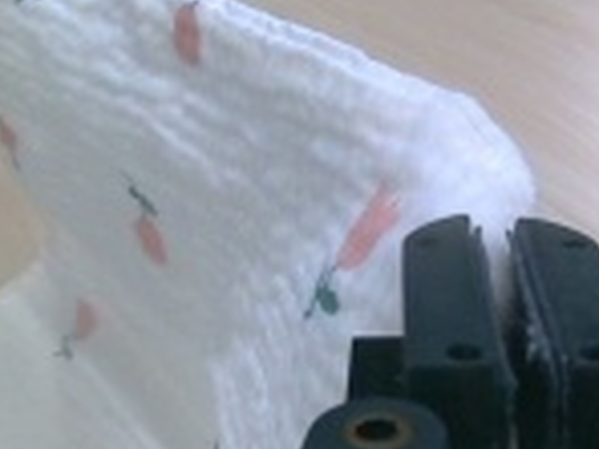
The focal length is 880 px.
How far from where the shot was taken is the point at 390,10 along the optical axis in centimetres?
54.9

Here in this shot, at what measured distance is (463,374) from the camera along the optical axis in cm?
7.5

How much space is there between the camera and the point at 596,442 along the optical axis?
2.89 inches

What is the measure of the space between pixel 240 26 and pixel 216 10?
0.036 ft

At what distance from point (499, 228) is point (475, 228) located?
1.2cm

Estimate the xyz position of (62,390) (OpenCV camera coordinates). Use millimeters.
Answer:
(-89, 63, 349)

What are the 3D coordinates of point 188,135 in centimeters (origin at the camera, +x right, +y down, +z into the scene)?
(-2.6, -2.1, 21.5)

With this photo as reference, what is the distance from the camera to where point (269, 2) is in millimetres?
584

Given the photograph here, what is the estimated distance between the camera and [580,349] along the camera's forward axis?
7.7cm

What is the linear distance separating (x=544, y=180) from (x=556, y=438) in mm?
339

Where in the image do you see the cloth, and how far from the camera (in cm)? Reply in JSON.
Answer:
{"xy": [184, 159], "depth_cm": 21.8}

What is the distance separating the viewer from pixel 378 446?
0.07 metres

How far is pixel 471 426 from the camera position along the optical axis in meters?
0.07

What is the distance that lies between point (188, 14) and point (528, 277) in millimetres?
140

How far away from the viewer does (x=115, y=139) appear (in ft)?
0.81
